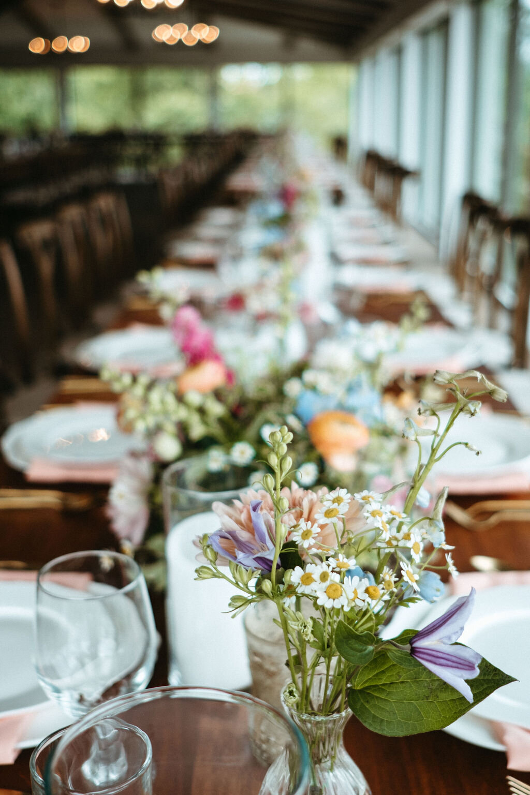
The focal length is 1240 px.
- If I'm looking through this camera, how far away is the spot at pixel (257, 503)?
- 68.0 centimeters
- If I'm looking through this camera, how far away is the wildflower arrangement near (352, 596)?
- 64.1 centimeters
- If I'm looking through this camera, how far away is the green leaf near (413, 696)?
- 67.4 centimeters
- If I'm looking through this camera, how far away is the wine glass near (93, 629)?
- 80.6 centimeters
